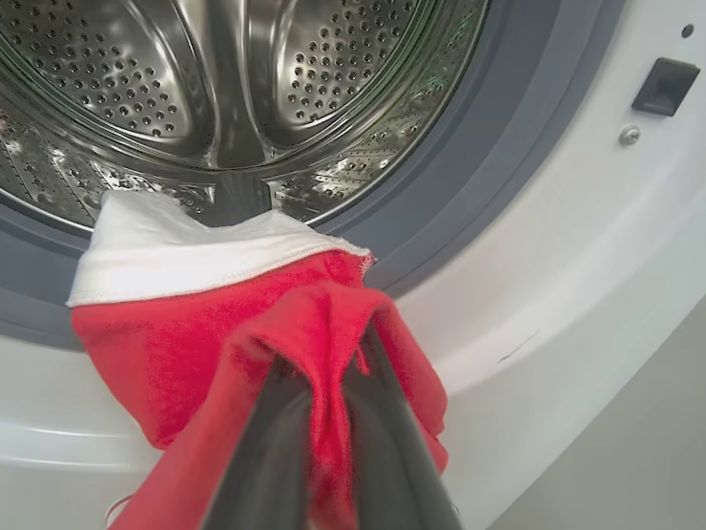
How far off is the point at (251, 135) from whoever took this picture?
In this image, the depth of the point at (251, 135) is roughly 0.552 metres.
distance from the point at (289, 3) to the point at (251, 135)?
Going straight from the point at (289, 3) to the point at (251, 135) covers 0.150 metres.
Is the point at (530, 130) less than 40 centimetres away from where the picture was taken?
yes
